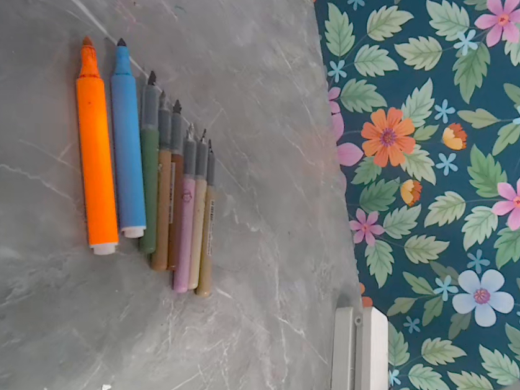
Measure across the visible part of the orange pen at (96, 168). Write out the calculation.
Physical size ≈ 12.3 cm
Edges: (85, 37), (104, 254)
Size in the image = √((104 - 85)² + (254 - 37)²) = 218 px
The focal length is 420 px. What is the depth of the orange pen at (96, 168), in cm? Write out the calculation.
Distance = focal length · physical size / size in the image = 420 · 12.3 / 218 = 23.7 cm
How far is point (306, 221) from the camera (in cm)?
51.8
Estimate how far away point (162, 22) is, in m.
0.324
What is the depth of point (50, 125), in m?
0.234
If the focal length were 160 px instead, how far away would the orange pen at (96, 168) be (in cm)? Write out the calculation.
Distance = focal length · physical size / size in the image = 160 · 12.3 / 218 = 9.0 cm
